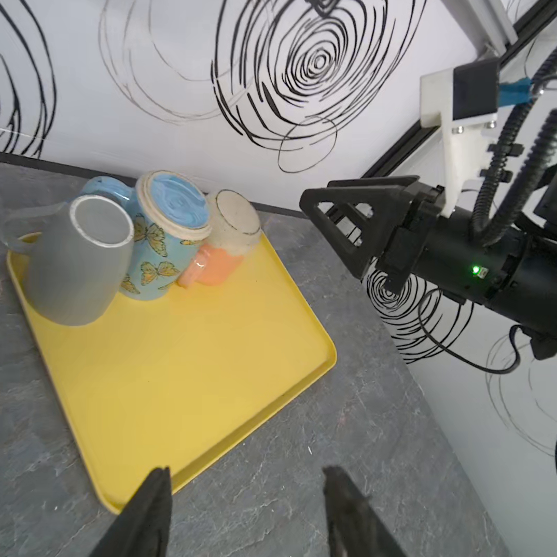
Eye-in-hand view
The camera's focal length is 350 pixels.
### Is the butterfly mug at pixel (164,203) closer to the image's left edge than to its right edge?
Yes

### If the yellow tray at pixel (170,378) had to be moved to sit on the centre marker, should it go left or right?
Right

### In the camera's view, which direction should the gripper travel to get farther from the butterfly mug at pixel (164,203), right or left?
Right

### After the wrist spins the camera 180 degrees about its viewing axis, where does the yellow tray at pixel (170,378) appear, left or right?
Right

